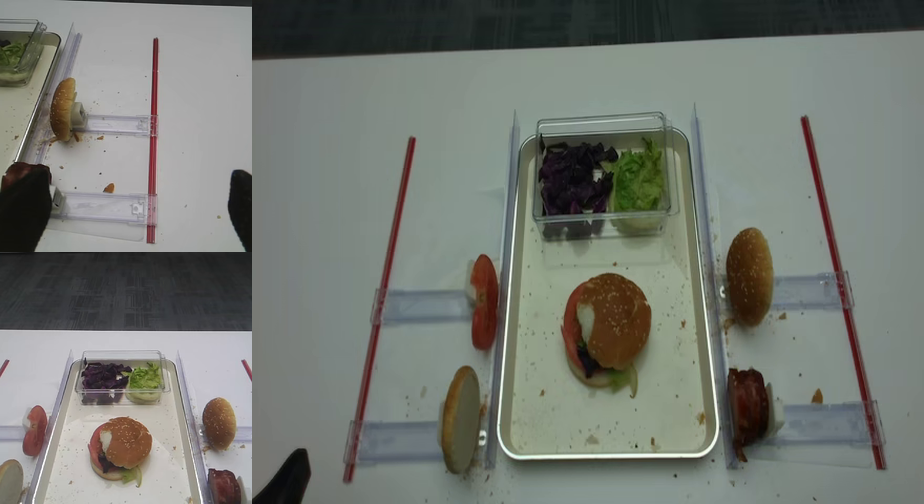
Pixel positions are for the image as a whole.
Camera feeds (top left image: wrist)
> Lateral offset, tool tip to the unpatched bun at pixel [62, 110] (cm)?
10.0 cm to the left
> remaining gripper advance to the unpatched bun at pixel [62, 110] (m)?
roughly 0.219 m
